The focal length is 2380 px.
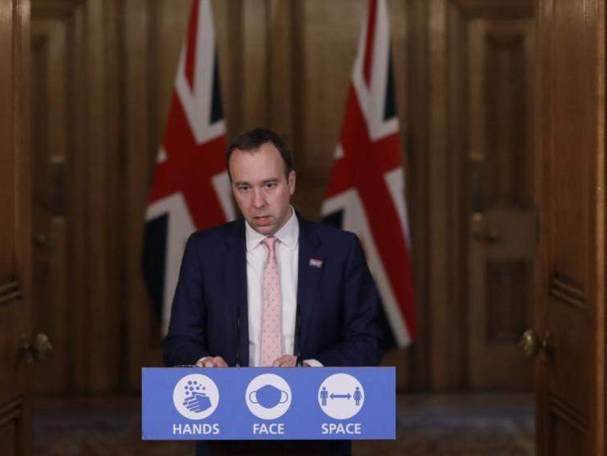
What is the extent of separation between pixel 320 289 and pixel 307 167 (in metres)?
6.42

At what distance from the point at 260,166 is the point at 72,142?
6786mm

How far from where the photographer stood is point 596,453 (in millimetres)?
5815

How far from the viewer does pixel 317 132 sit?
12143mm

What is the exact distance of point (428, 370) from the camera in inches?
490

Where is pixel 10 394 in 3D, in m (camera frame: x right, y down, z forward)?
(-0.81, 0.46, 6.58)

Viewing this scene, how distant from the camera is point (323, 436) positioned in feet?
15.1

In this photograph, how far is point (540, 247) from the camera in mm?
6845

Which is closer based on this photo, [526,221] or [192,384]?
[192,384]

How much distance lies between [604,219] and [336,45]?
6410 mm

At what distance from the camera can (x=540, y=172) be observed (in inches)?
269

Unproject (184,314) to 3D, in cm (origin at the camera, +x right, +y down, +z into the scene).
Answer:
(-29, 21, 581)

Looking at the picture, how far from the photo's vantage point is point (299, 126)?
39.9 feet

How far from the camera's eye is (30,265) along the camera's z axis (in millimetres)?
6908

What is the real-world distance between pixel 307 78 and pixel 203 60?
29.4 inches

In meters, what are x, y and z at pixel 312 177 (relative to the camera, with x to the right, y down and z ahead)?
(0.05, -0.26, 12.18)

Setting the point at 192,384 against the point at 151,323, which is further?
the point at 151,323

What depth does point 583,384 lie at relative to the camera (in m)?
6.04

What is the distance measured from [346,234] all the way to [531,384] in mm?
6726

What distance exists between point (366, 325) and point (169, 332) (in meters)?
0.48
